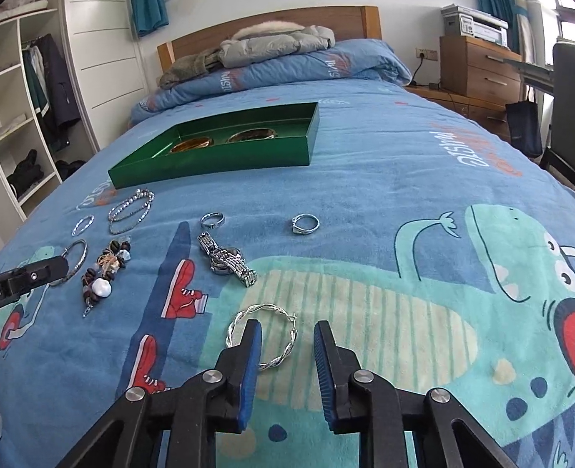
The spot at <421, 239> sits 16 centimeters from the camera.
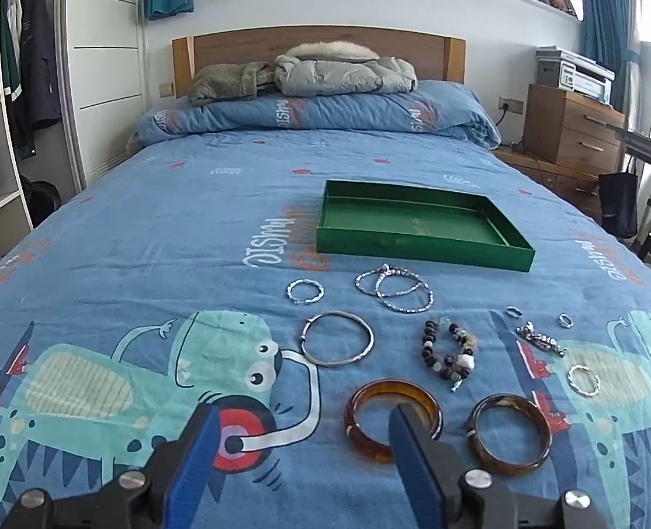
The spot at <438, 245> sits 44 centimeters from the camera.
